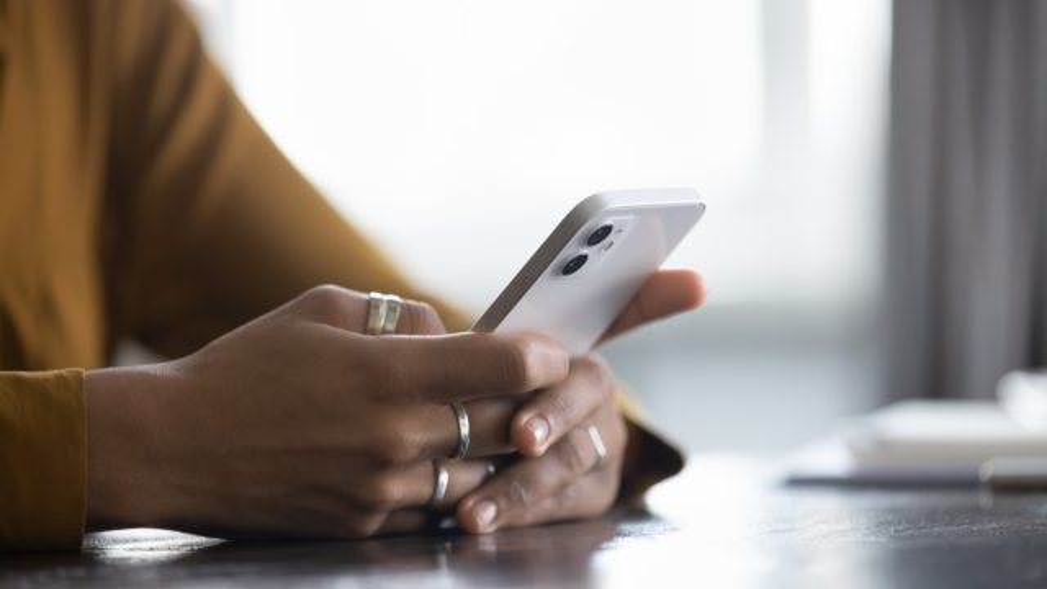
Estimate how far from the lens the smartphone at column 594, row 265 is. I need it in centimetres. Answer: Estimated at 89.3 centimetres.
